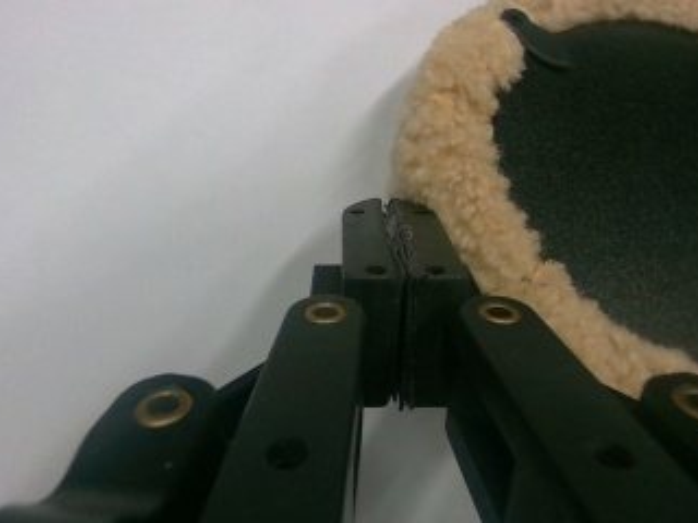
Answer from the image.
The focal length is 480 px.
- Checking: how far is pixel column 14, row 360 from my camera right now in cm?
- Approximately 9.8 cm.
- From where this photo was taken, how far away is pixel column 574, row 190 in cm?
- Approximately 12.4 cm.
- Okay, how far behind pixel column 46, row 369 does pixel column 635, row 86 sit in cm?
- Approximately 4.1 cm.
